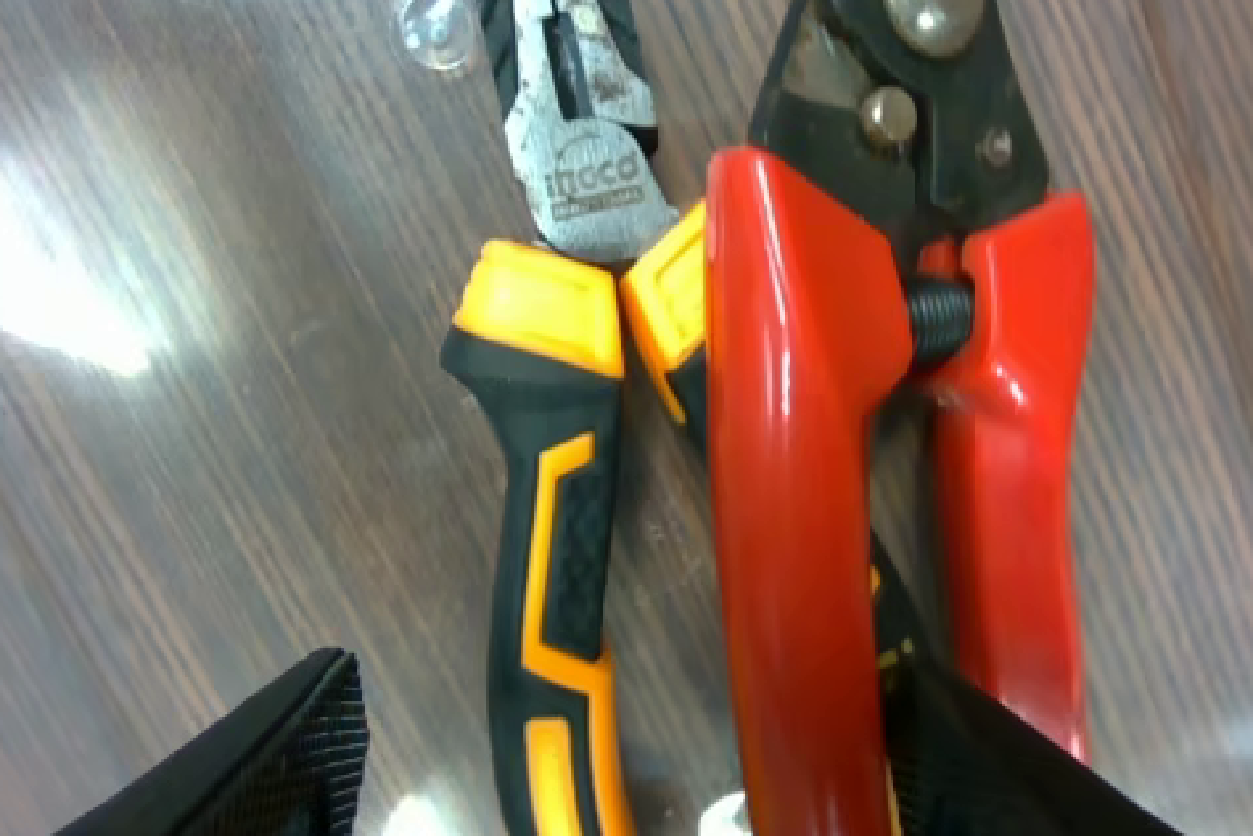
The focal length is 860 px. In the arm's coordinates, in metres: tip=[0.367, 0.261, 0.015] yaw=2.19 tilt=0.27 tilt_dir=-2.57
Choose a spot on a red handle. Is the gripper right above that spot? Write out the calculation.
Red handle: pixel (1003, 387)
Where the gripper would land: (627, 661)
Error right in the picture ≈ 0.042 m
Error up in the picture ≈ 0.034 m
Picture right, in the arm's axes = (cos(yaw), sin(yaw)) = (cos(2.19), sin(2.19)) = (-0.580, 0.814)
Picture up, in the arm's axes = (-sin(yaw), cos(yaw)) = (-0.814, -0.580)
Move = error right * picture right + error up * picture up = 0.042 * (-0.580, 0.814) + 0.034 * (-0.814, -0.580) = (-0.052, 0.014) m
New position = tip + move = (0.367, 0.261) + (-0.052, 0.014) = (0.315, 0.275) m
Distance to move = sqrt((-0.052)^2 + 0.014^2) = 0.054 m
Lined up (within 0.02 m)? 0.054 >= 0.02, so no
